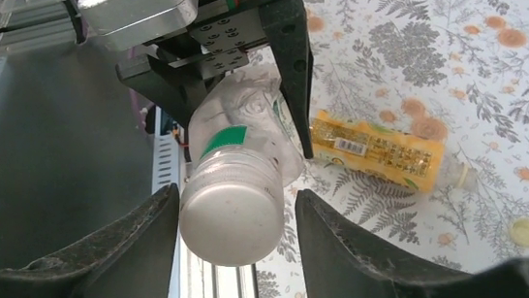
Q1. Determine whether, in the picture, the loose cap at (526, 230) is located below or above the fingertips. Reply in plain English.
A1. The loose cap at (526, 230) appears below the fingertips in the picture.

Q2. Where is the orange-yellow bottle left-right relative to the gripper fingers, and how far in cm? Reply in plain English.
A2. To line the gripper up with the orange-yellow bottle, it needs to move 16.0 cm right.

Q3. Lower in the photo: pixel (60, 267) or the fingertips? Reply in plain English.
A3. Pixel (60, 267) is lower in the photo.

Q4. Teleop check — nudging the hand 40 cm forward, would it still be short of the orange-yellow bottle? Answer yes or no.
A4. No.

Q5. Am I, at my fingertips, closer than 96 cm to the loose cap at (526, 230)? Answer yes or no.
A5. Yes.

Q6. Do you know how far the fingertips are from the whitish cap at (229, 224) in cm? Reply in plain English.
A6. Straight-line range from the fingertips to the whitish cap at (229, 224): 1.5 cm.

